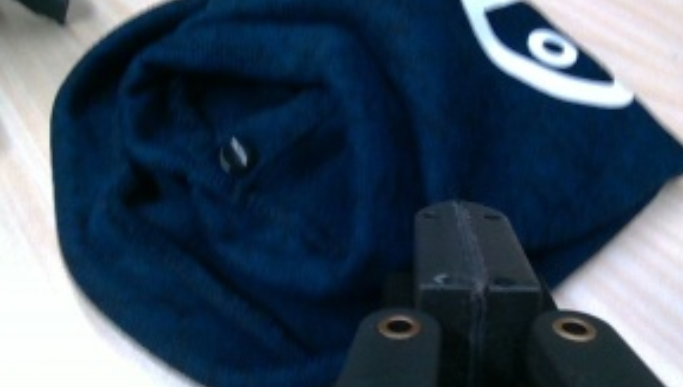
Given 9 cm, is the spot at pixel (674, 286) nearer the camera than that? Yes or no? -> No.
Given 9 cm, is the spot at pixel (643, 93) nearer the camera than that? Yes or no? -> No.
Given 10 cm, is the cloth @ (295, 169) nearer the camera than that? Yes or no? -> No.
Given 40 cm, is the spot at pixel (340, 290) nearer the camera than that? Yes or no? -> Yes.
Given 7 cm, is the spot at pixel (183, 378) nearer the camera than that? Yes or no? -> No.
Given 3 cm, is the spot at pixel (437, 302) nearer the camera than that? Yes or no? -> No.
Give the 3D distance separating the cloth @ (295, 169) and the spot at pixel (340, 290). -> 4.5 cm.
